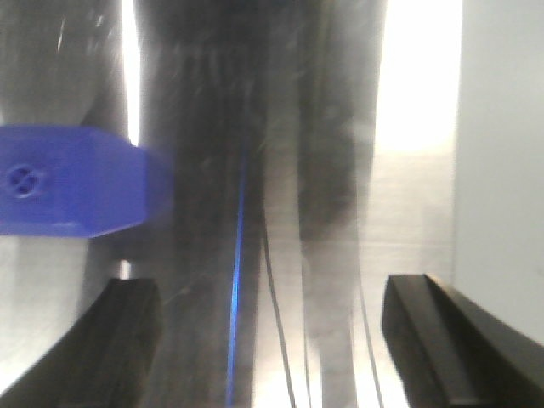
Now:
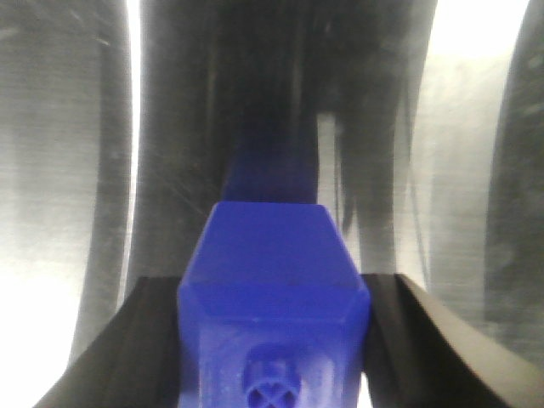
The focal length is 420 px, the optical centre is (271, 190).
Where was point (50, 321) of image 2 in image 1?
out of view
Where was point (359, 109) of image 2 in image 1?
[167, 75]
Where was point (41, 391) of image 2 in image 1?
out of view
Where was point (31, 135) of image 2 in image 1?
out of view
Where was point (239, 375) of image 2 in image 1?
out of view
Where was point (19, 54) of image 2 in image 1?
out of view
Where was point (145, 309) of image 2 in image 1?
on the gripper
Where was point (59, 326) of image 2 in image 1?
out of view
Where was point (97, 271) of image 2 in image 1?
out of view
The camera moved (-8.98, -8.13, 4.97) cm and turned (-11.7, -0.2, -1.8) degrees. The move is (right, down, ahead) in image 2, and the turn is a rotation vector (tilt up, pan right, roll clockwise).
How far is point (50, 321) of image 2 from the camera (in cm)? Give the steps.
Match in image 1: out of view, so can't triangulate
Estimated depth ≈ 18.9 cm
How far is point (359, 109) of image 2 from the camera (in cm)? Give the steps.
Match in image 1: (167, 75)
Lens distortion: small
With the camera's turn undone = (167, 75) rotated by (11.7, 0.2, 1.8) degrees = (165, -28)
Parallax in x = 165 − 359 = -194 px
Pixels from centre = 165 − 271 = -106 px
Depth = (focal length × move right − pixels from centre × move ahead) / parallax = (420 × (-8.98) − (-106) × 4.97) / (-194) = (-3771.6 − (-526.82)) / (-194) = -3244.78 / (-194) = 16.7 cm
